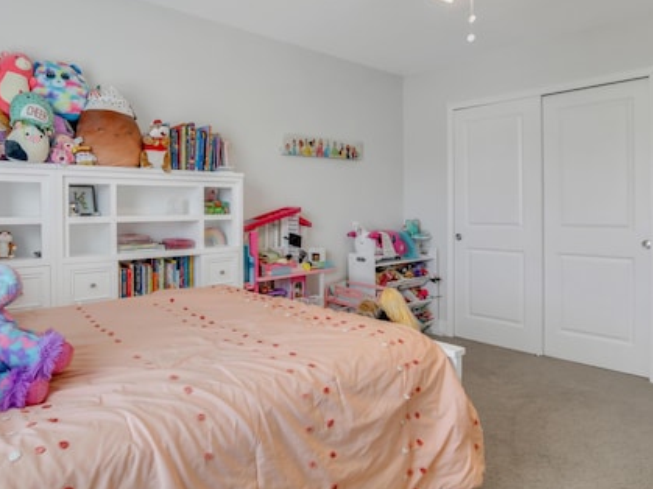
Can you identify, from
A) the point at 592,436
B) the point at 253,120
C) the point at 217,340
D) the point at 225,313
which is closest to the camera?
the point at 217,340

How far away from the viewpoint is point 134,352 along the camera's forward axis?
145 cm

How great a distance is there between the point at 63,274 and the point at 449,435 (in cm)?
193

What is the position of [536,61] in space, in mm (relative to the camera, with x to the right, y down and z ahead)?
(1625, -1443, 3762)

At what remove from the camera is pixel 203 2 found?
8.95 ft

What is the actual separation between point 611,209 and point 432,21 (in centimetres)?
186

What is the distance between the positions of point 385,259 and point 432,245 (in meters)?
0.72

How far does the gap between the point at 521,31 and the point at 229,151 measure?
233 centimetres

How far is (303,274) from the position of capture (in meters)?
3.45

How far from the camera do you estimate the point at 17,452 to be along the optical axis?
82 centimetres

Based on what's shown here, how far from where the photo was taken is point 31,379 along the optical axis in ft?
3.44

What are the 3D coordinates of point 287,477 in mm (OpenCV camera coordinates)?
(-105, 591, 1184)

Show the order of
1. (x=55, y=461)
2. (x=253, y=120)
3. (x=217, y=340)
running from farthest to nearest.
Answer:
(x=253, y=120), (x=217, y=340), (x=55, y=461)

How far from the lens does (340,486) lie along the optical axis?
133 cm

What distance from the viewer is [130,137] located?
247 centimetres

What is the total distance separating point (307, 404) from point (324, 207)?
2.73 m

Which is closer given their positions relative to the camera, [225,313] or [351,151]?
[225,313]

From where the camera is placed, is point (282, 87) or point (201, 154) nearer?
point (201, 154)

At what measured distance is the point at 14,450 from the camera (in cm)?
82

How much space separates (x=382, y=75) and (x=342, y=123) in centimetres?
76

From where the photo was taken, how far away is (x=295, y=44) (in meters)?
3.54

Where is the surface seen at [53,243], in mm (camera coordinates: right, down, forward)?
(-1390, -4, 2189)

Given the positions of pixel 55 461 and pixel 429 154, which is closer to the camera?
pixel 55 461
